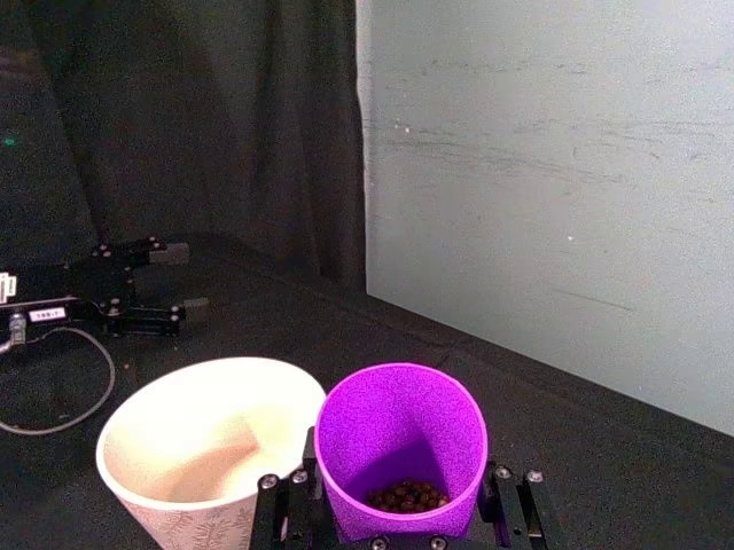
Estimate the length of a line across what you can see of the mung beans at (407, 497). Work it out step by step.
Physical size ~ 3.0 cm
Endpoints: (367, 497), (447, 497)
Size in the image = 447 - 367 = 80 px
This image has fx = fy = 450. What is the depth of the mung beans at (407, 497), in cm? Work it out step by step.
Distance from the camera = focal length * physical size / size in the image = 450 * 3.0 / 80 = 16.9 cm
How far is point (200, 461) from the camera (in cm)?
32.2
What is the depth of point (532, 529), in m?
0.122
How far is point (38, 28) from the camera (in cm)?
64.8
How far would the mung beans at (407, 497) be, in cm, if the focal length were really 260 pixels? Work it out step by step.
Distance from the camera = focal length * physical size / size in the image = 260 * 3.0 / 80 = 9.8 cm
